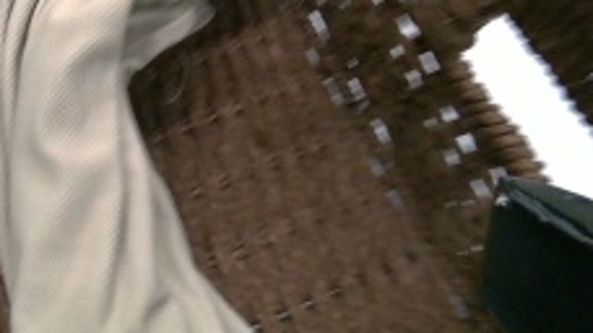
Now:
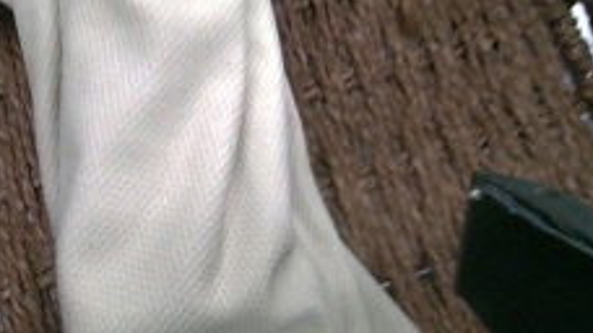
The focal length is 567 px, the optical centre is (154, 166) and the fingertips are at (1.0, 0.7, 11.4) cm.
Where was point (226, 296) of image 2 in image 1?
[116, 331]
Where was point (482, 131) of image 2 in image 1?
[317, 210]
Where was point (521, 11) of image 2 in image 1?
[339, 123]
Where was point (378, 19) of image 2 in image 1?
[240, 135]
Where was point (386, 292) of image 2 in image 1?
[253, 330]
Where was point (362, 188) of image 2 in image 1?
[236, 257]
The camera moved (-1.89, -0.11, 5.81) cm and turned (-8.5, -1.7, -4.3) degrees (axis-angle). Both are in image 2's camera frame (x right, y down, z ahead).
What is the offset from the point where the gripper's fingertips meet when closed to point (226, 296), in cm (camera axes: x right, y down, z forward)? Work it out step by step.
Same point in image 1: (116, 331)
Lens distortion: small
Corrected for the turn = (116, 331) rotated by (8.5, 1.7, 4.3) degrees = (125, 240)
Parallax in x = 125 − 226 = -101 px
Pixels from centre = 125 − 154 = -29 px
Depth = (focal length × move right − pixels from centre × move ahead) ÷ parallax = (567 × (-1.89) − (-29) × 5.81) ÷ (-101) = (-1071.63 − (-168.49)) ÷ (-101) = -903.14 ÷ (-101) = 8.9 cm
Right of the camera = (x − centre x) × depth ÷ focal length = (226 − 154) × 8.9 ÷ 567 = 1.1 cm
Down from the camera = (y − centre y) × depth ÷ focal length = (296 − 166) × 8.9 ÷ 567 = 2.0 cm
Offset = (right, down, depth) − fingertips = (1.1, 2.0, 8.9) − (1.0, 0.7, 11.4) = (0.1, 1.3, -2.5) cm
Between the fingers? maybe
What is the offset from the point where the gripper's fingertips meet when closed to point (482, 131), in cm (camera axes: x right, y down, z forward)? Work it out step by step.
Same point in image 1: (317, 210)
Lens distortion: small
Corrected for the turn = (317, 210) rotated by (8.5, 1.7, 4.3) degrees = (334, 139)
Parallax in x = 334 − 482 = -148 px
Pixels from centre = 334 − 154 = 180 px
Depth = (focal length × move right − pixels from centre × move ahead) ÷ parallax = (567 × (-1.89) − 180 × 5.81) ÷ (-148) = (-1071.63 − 1045.8) ÷ (-148) = -2117.43 ÷ (-148) = 14.3 cm
Right of the camera = (x − centre x) × depth ÷ focal length = (482 − 154) × 14.3 ÷ 567 = 8.3 cm
Down from the camera = (y − centre y) × depth ÷ focal length = (131 − 166) × 14.3 ÷ 567 = -0.9 cm
Offset = (right, down, depth) − fingertips = (8.3, -0.9, 14.3) − (1.0, 0.7, 11.4) = (7.3, -1.6, 2.9) cm
Between the fingers? no
